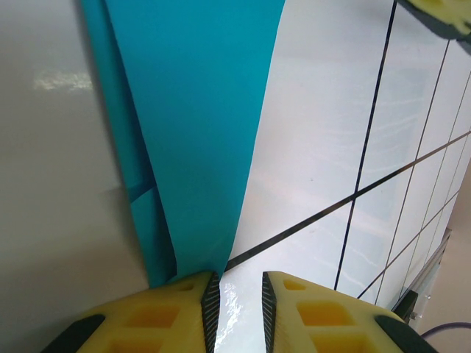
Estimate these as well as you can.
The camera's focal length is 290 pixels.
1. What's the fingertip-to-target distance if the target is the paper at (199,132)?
About 5.2 centimeters
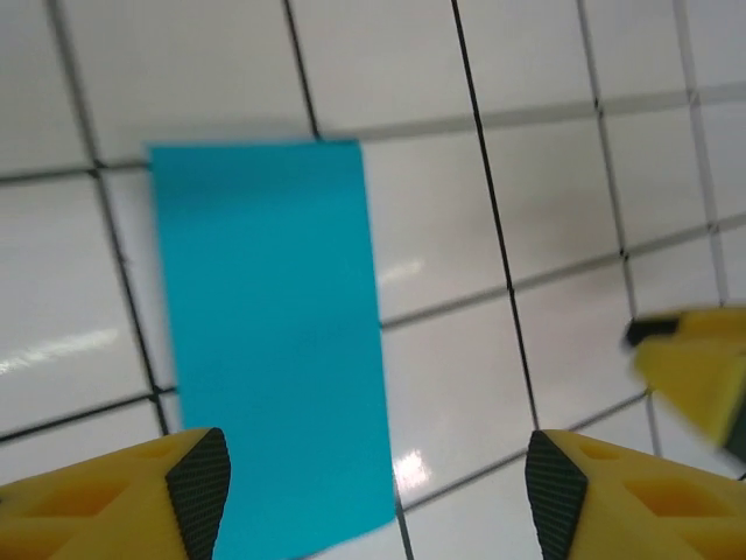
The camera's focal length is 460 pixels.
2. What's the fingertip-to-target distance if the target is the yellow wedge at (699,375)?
About 12.9 centimeters
